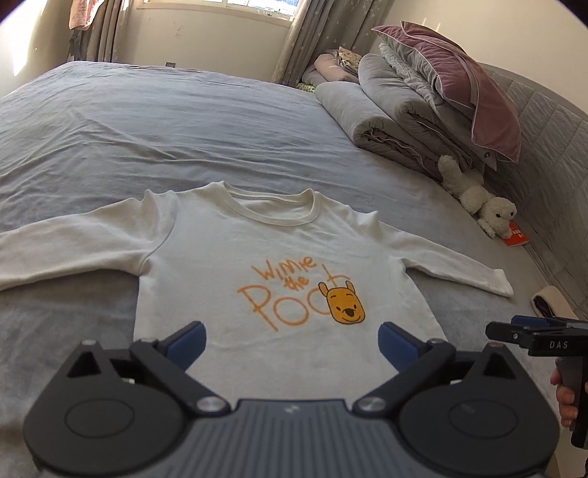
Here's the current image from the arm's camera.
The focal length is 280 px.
Input: Distance of the spot at (125, 186) relative to the spot at (254, 311)? [cm] Return JSON.
Output: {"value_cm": 26.2}
Input: Is the spot at (448, 139) at less than 100 cm from the camera? Return JSON.
Output: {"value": true}
Input: Which is farther out, the spot at (425, 75) or the spot at (125, 186)? Return JSON.
Output: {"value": "spot at (425, 75)"}
Input: Say the depth of the spot at (477, 195). [cm] Return JSON.
Output: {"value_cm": 69.3}
Input: How far apart are the spot at (262, 24) and the spot at (275, 73) in real space, point to point? [cm] Return JSON.
Output: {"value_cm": 49.9}
Input: which is deeper the spot at (254, 311) or the spot at (275, 73)
Return JSON.
Output: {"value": "spot at (275, 73)"}
Input: Tell me how far into the scene the spot at (262, 24) sits, measured from the camera. [cm] Return JSON.
Output: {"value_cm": 168.4}
